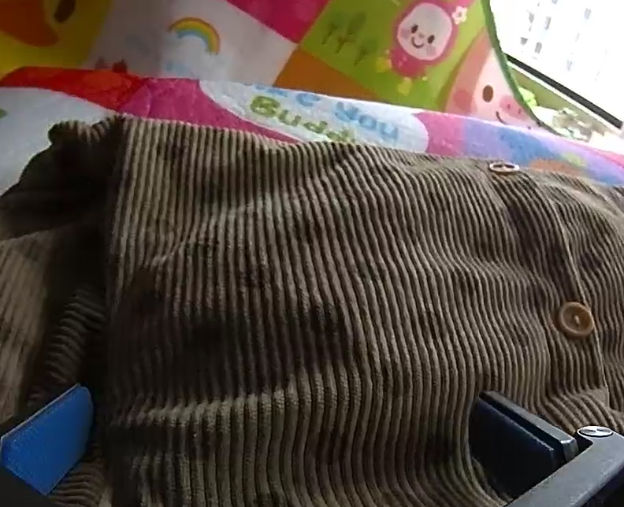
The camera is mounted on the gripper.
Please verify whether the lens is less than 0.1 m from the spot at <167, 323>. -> Nope.
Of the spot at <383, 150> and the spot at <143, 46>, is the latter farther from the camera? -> Yep.
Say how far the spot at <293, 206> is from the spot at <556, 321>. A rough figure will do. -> 0.10 m.
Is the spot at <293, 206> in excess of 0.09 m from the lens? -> Yep.
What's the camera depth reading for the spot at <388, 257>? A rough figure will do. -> 0.18 m.
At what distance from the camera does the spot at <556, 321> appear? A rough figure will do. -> 0.19 m.
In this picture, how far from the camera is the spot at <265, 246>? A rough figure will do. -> 0.17 m.
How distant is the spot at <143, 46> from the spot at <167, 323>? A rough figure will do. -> 0.45 m.
